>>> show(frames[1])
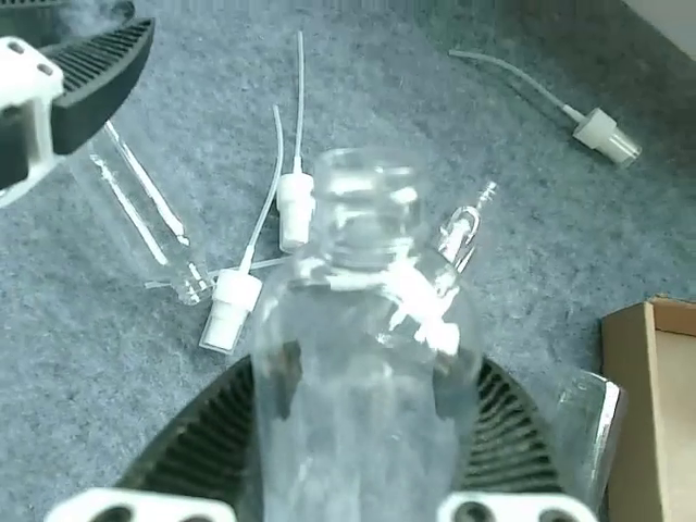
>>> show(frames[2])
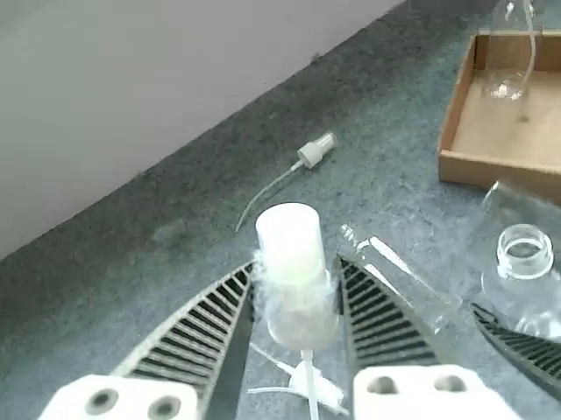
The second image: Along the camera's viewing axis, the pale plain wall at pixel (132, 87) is 42.6 cm out.
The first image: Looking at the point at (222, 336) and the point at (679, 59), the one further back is the point at (679, 59).
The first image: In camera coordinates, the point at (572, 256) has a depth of 31.4 cm.
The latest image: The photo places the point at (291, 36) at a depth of 47.7 cm.
